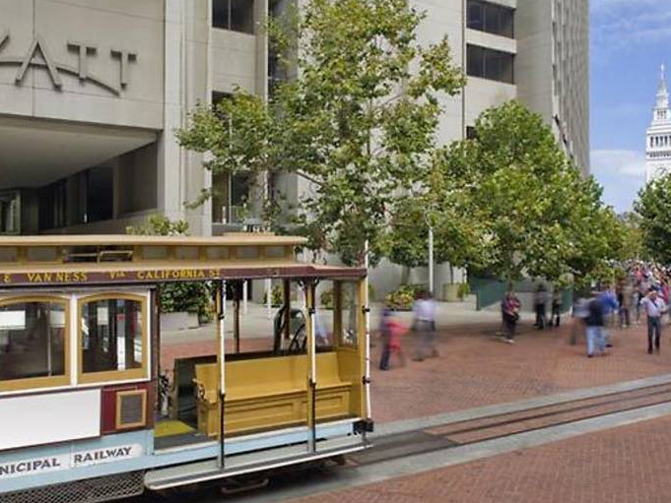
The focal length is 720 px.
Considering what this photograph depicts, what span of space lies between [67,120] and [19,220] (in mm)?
26248

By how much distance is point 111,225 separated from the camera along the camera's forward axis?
3301cm

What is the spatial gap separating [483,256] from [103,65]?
15.3 m

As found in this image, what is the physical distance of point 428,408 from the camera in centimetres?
1227

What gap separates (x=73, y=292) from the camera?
269 inches

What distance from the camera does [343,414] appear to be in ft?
28.3

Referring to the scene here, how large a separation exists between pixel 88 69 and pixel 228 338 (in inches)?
616

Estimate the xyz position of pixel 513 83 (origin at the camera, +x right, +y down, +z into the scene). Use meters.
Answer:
(11.37, -10.74, 45.84)

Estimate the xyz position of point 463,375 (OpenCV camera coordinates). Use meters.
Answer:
(2.75, 2.67, 15.43)

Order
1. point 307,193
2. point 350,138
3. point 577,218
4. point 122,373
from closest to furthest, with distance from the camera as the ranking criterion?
point 122,373, point 350,138, point 577,218, point 307,193

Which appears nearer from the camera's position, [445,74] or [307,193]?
[445,74]

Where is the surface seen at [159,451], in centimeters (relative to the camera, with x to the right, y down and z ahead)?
(-180, 205, 732)

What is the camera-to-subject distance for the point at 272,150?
57.6 feet

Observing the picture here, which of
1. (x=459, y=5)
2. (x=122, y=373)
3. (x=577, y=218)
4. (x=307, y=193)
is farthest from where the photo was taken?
(x=459, y=5)

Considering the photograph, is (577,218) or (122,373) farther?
(577,218)

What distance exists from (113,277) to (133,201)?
25.5m

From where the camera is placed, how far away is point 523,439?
10.3 meters

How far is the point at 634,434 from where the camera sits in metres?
10.5

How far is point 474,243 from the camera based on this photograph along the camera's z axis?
19300 millimetres

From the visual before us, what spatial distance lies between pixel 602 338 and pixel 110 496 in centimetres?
1445

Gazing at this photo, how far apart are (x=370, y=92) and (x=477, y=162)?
10.3m

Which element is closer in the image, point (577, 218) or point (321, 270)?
point (321, 270)

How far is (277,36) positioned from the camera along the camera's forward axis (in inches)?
741
